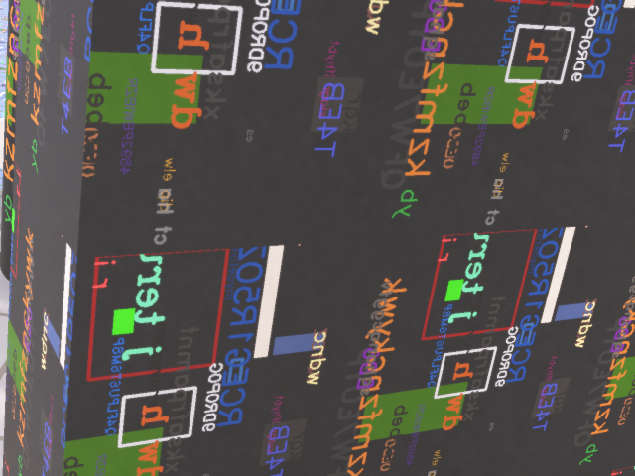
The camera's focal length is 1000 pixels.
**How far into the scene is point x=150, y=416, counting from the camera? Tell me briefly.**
I'd say 20.9cm.

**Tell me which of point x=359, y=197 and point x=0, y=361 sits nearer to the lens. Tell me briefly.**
Point x=359, y=197 is closest.

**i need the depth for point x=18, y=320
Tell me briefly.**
Approximately 23.4cm.

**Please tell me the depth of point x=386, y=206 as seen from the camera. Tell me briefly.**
Roughly 21.5cm.

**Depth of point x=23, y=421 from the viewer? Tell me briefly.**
23.5cm.

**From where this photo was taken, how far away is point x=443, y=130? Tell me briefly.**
21.4cm, roughly.

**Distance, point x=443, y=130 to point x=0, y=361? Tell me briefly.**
~21.6cm

